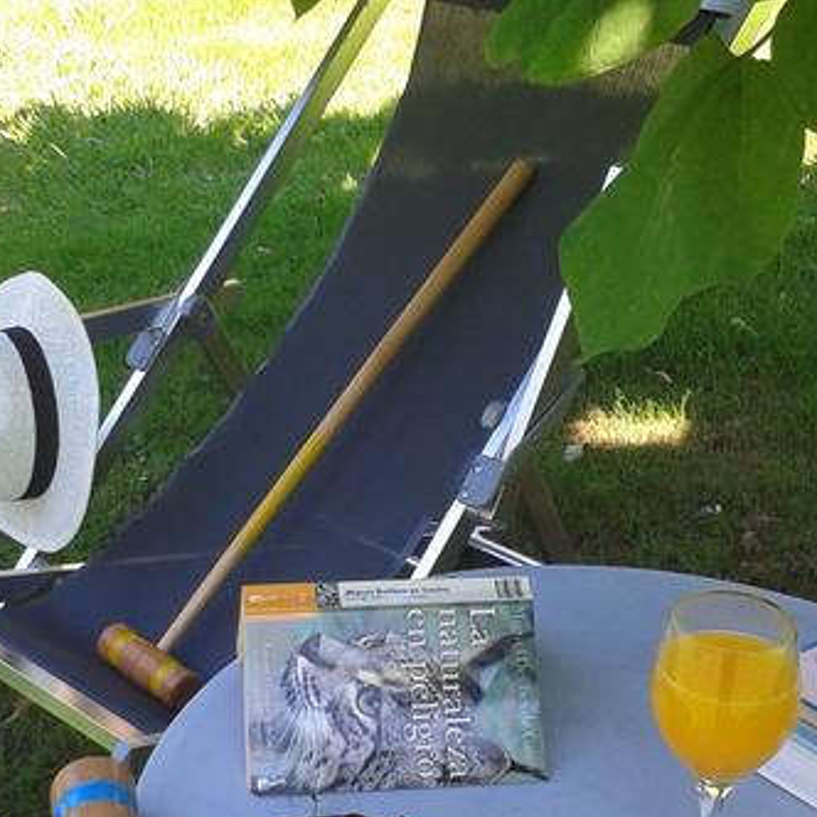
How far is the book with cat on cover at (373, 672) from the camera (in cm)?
164.6
